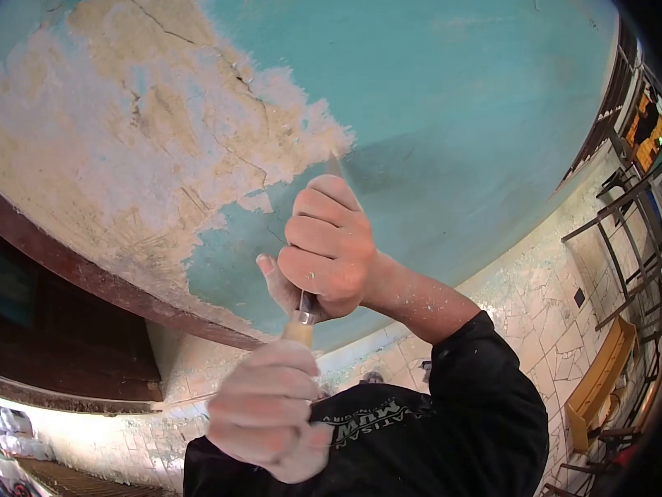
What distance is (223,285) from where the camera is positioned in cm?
28.4

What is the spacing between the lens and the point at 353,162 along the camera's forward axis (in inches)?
8.38

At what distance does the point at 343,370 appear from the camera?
48.44 inches

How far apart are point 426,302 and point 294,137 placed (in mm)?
207

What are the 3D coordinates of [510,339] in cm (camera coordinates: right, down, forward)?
(111.5, 54.9, 119.4)

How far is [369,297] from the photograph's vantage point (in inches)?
8.41

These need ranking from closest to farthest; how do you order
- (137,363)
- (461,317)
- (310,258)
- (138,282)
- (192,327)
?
(310,258), (138,282), (461,317), (192,327), (137,363)

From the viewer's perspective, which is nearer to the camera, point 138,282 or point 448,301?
point 138,282

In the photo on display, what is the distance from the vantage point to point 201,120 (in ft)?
0.395

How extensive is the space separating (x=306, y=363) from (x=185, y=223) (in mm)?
140

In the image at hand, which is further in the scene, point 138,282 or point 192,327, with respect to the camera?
point 192,327

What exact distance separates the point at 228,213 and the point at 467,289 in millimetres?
1427

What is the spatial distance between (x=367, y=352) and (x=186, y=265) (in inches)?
48.19

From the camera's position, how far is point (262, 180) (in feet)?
0.607

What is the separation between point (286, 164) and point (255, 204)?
4.4 cm

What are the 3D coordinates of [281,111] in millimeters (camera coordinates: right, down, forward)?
(-30, -88, 145)

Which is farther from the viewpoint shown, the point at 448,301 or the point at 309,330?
the point at 448,301

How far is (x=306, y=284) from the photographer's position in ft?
0.512

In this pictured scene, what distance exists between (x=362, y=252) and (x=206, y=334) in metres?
0.362

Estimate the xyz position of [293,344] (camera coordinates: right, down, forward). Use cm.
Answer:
(-2.1, 5.6, 14.1)

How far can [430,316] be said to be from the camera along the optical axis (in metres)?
0.263

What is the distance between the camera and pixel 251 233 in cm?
23.2

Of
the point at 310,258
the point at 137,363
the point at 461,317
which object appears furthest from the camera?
the point at 137,363
